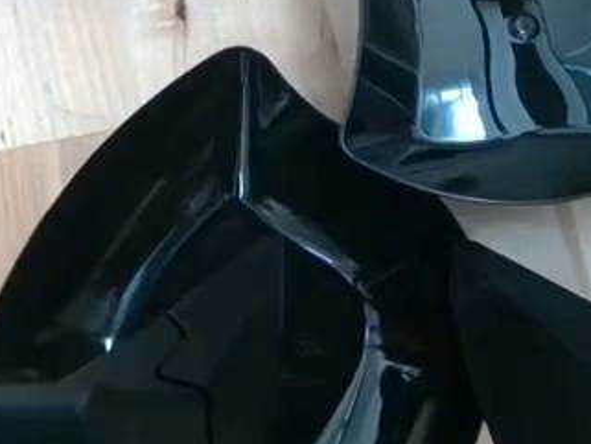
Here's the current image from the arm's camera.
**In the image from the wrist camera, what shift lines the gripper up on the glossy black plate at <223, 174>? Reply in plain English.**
28 millimeters to the left and 10 millimeters up to line up with the glossy black plate at <223, 174>.

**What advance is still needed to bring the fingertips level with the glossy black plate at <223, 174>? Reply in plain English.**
Looks like 18 millimeters.

